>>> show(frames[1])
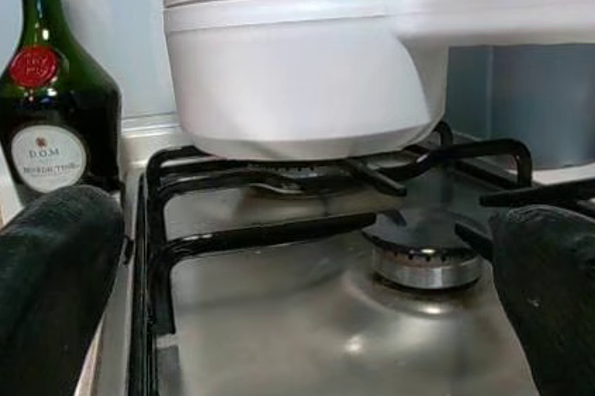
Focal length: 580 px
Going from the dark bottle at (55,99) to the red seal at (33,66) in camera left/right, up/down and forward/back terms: 1.7 centimetres left, 2.4 centimetres up and 0.1 centimetres forward.
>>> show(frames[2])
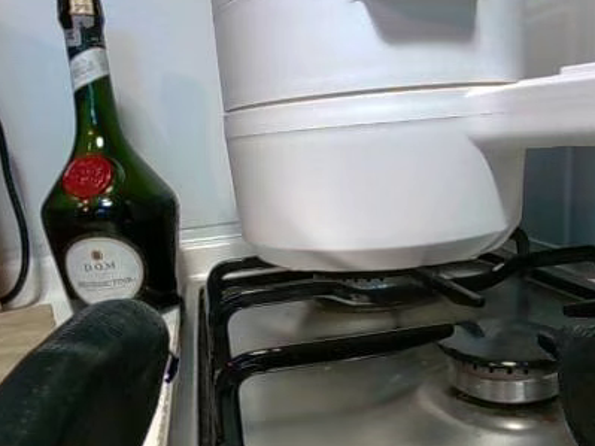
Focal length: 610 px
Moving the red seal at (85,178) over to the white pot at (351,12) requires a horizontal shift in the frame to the right.
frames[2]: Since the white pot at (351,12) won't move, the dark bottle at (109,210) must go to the right in the image to meet it.
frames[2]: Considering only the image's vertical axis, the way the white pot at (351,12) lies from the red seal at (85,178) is up.
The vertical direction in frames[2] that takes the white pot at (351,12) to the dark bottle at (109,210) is down.
